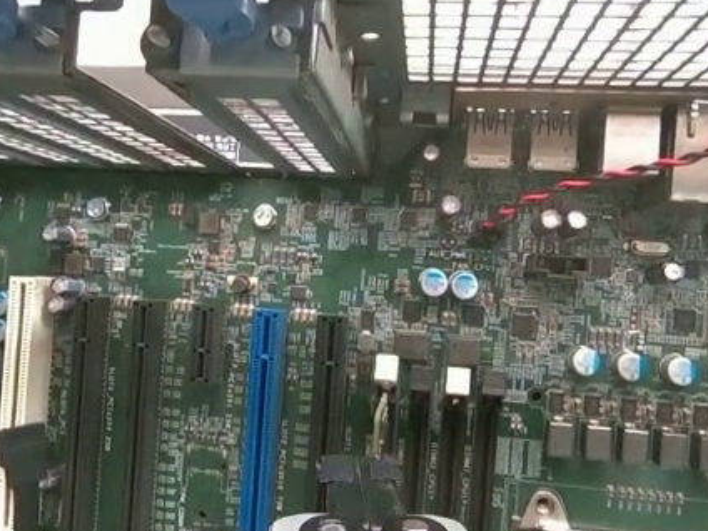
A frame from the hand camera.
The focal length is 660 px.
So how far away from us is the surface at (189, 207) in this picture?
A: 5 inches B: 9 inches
B
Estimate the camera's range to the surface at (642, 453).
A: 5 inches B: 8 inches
B
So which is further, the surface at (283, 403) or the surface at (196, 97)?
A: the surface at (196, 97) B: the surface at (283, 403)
B
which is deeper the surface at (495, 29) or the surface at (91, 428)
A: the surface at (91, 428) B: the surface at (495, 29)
A
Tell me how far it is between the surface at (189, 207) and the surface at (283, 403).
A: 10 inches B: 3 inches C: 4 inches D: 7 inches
B
